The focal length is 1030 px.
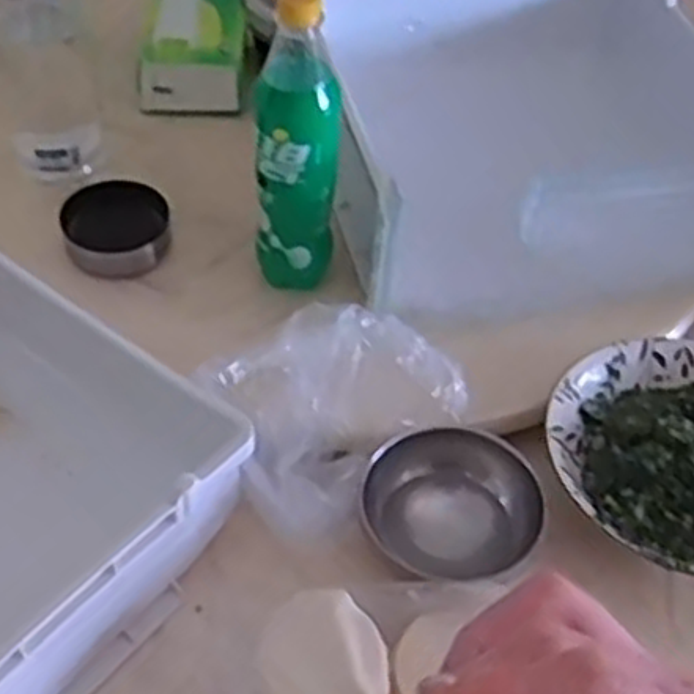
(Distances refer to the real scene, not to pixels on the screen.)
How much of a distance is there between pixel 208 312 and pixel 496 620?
53.3cm

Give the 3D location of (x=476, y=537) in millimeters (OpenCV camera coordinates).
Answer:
(88, 129, 692)

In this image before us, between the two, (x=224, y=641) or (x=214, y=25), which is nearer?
(x=224, y=641)

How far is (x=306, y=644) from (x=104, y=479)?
0.209 meters

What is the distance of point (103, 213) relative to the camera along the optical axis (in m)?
0.812

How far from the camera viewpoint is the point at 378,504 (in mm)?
676

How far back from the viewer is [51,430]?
2.414ft

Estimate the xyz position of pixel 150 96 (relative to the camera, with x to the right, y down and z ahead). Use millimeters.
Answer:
(-177, -225, 934)

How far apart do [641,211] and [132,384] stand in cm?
40.5

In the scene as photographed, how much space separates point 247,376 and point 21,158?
335 mm

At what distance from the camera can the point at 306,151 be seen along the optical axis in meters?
0.714

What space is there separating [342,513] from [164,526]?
4.66 inches

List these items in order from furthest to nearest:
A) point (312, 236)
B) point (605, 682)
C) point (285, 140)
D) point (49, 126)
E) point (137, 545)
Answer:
point (49, 126)
point (312, 236)
point (285, 140)
point (137, 545)
point (605, 682)

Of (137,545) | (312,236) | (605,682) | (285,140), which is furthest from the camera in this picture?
(312,236)

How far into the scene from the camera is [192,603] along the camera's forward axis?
681 mm

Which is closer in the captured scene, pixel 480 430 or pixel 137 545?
pixel 137 545

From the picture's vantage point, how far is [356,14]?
3.034 feet

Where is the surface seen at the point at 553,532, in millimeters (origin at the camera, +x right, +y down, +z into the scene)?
(141, 127, 698)

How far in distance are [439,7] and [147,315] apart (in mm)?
398

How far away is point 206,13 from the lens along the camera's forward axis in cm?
93.8

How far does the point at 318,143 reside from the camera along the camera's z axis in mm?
718

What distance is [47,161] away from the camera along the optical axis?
87.5 centimetres

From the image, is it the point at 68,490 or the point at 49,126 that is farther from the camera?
the point at 49,126
